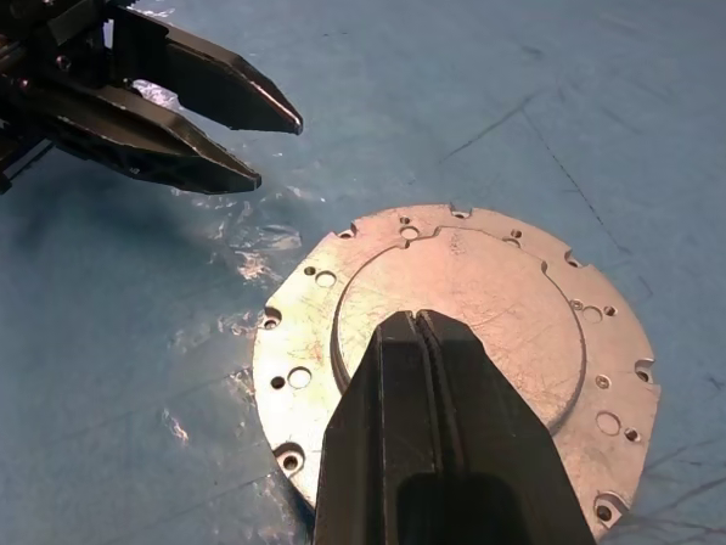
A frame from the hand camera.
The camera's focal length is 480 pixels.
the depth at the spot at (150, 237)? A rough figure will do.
7 inches.
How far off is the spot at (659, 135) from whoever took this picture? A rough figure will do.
9 inches.
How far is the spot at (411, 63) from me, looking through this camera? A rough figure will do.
10 inches.
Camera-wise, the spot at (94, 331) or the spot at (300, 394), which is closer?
The spot at (300, 394).
